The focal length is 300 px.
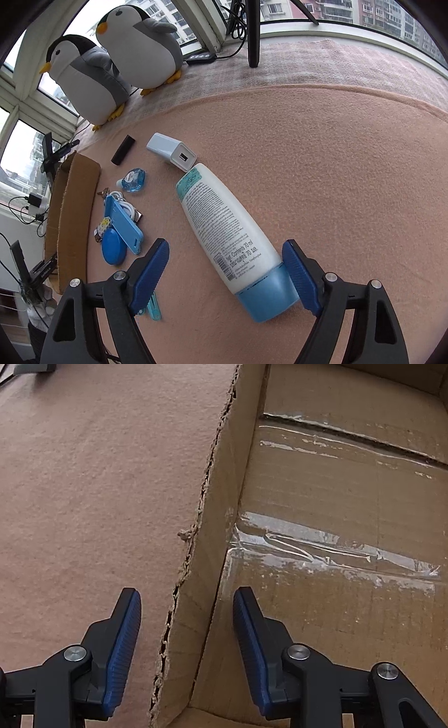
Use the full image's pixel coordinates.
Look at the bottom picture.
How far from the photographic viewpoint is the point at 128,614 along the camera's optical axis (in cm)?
9.8

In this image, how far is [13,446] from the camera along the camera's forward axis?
6.78 inches

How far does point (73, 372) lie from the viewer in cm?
19.5

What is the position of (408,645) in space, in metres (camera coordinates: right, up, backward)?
(0.092, -0.051, -0.123)

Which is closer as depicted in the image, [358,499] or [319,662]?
[319,662]

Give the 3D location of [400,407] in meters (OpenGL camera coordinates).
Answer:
(0.130, 0.093, -0.171)

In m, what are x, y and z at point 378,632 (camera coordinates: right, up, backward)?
(0.074, -0.042, -0.126)

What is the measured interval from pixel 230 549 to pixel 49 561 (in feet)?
0.321

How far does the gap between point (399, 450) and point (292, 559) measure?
0.104 m

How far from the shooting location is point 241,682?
0.408ft

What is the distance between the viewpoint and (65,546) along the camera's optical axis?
0.147 m

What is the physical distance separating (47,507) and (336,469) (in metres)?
0.168

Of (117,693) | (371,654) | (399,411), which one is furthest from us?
(399,411)

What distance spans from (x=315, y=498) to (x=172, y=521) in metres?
0.075

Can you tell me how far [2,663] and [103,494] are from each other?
0.379 feet

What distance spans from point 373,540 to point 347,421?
7.9 centimetres

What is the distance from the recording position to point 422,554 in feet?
0.450

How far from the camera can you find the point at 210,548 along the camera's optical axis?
4.30 inches

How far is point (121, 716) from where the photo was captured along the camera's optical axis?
0.395 feet

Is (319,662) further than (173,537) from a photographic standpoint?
No

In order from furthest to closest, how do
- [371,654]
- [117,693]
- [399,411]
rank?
[399,411] → [371,654] → [117,693]

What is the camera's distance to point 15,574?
141mm

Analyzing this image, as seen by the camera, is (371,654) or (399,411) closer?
(371,654)
